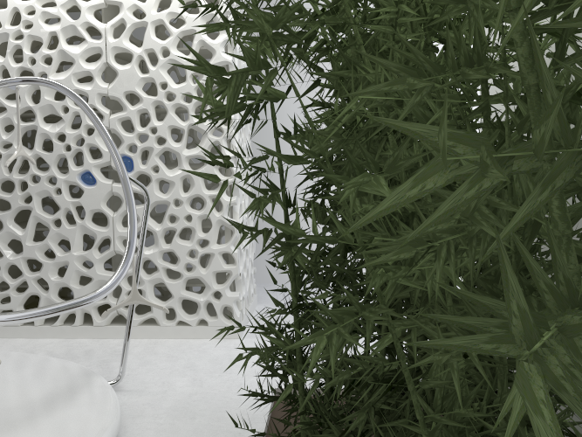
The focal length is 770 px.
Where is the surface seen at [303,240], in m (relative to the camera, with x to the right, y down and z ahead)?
(0.02, 0.04, 1.37)

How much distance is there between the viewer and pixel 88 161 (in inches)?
240

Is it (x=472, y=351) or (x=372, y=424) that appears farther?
(x=372, y=424)

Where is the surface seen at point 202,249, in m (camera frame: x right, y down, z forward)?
(-0.70, 0.25, 6.14)

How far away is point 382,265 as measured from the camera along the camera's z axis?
4.13 ft

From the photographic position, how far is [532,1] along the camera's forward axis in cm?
61

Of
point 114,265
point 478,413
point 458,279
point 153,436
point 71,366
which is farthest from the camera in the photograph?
point 114,265

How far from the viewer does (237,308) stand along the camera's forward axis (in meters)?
6.26

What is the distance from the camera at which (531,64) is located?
0.92 metres

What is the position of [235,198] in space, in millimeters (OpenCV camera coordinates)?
(-440, -155, 6068)

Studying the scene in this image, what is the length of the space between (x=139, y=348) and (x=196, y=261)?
0.80m

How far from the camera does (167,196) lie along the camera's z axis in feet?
20.0

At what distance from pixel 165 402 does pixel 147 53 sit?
2787 mm

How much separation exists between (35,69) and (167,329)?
2.34 metres

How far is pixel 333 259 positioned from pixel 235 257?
2926mm

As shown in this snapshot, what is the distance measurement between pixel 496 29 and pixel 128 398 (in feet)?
15.1

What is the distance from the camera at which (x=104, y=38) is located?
19.6 ft

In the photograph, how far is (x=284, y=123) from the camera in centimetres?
823

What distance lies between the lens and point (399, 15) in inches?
64.9

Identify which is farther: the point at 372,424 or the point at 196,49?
the point at 196,49

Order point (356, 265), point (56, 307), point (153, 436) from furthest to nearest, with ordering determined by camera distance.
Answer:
point (153, 436)
point (56, 307)
point (356, 265)

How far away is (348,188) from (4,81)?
487 cm

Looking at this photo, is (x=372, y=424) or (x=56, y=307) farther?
(x=56, y=307)
